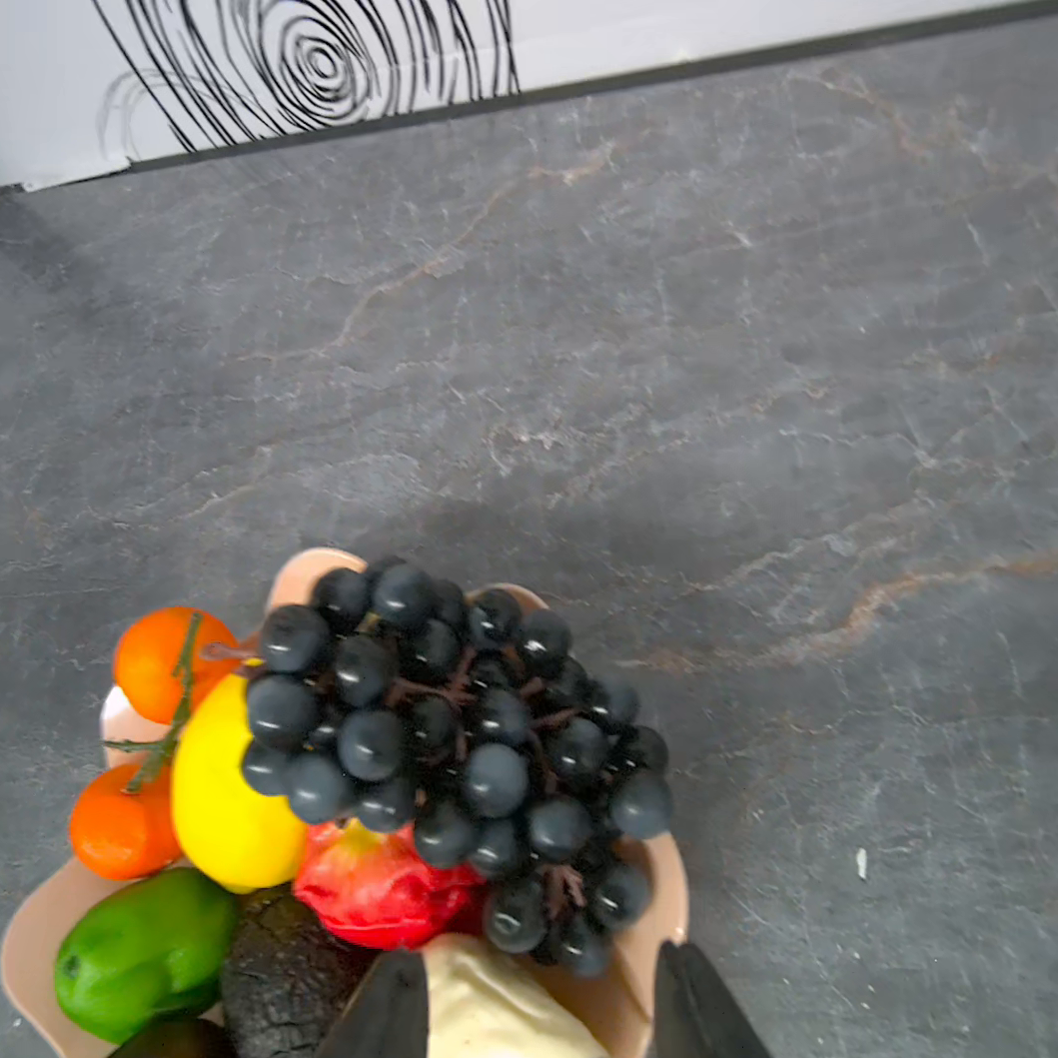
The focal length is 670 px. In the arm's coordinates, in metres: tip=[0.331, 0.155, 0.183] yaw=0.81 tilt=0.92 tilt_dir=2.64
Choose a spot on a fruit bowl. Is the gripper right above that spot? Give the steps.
Fruit bowl: at (607, 1001)
Spot straight below the gripper: (678, 932)
Error right in the picture ≈ -0.015 m
Error up in the picture ≈ -0.016 m
Picture right, in the arm's axes = (cos(yaw), sin(yaw)) = (cos(0.81), sin(0.81)) = (0.689, 0.724)
Picture up, in the arm's axes = (-sin(yaw), cos(yaw)) = (-0.724, 0.689)
Move = error right × picture right + error up × picture up = -0.015 × (0.689, 0.724) + (-0.016) × (-0.724, 0.689) = (0.001, -0.022) m
Goal = tip + move = (0.331, 0.155) + (0.001, -0.022) = (0.332, 0.133) m
Length of the move = √(0.001² + (-0.022)²) = 0.022 m
Lined up (within 0.02 m)? 0.022 ≥ 0.02, so no
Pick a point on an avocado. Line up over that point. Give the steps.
Avocado: at (289, 980)
Spot straight below the gripper: (678, 932)
Error right in the picture ≈ -0.121 m
Error up in the picture ≈ -0.012 m
Picture right, in the arm's axes = (cos(yaw), sin(yaw)) = (cos(0.81), sin(0.81)) = (0.689, 0.724)
Picture up, in the arm's axes = (-sin(yaw), cos(yaw)) = (-0.724, 0.689)
Move = error right × picture right + error up × picture up = -0.121 × (0.689, 0.724) + (-0.012) × (-0.724, 0.689) = (-0.075, -0.096) m
Goal = tip + move = (0.331, 0.155) + (-0.075, -0.096) = (0.256, 0.059) m
Length of the move = √((-0.075)² + (-0.096)²) = 0.122 m
Lined up before moving (within 0.02 m)? 0.122 ≥ 0.02, so no
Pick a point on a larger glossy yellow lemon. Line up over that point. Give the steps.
Larger glossy yellow lemon: at (242, 834)
Spot straight below the gripper: (678, 932)
Error right in the picture ≈ -0.139 m
Error up in the picture ≈ 0.031 m
Picture right, in the arm's axes = (cos(yaw), sin(yaw)) = (cos(0.81), sin(0.81)) = (0.689, 0.724)
Picture up, in the arm's axes = (-sin(yaw), cos(yaw)) = (-0.724, 0.689)
Move = error right × picture right + error up × picture up = -0.139 × (0.689, 0.724) + 0.031 × (-0.724, 0.689) = (-0.118, -0.079) m
Goal = tip + move = (0.331, 0.155) + (-0.118, -0.079) = (0.213, 0.076) m
Length of the move = √((-0.118)² + (-0.079)²) = 0.142 m
Lined up before moving (within 0.02 m)? 0.142 ≥ 0.02, so no
